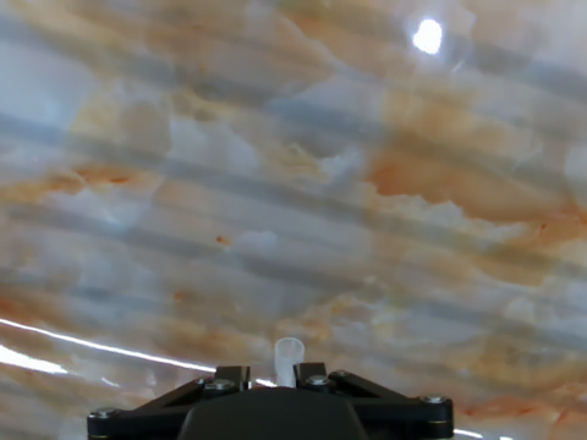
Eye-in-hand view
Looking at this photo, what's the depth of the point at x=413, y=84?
I'd say 8.8 inches.
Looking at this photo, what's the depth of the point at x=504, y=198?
I'd say 9.9 inches.
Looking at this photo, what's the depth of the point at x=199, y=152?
I'd say 9.3 inches.
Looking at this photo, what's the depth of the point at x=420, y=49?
I'd say 8.5 inches.
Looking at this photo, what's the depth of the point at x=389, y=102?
I'd say 8.9 inches.
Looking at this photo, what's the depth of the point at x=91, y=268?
I'd say 10.5 inches.
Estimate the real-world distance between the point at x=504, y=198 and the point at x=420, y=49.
3.1 inches
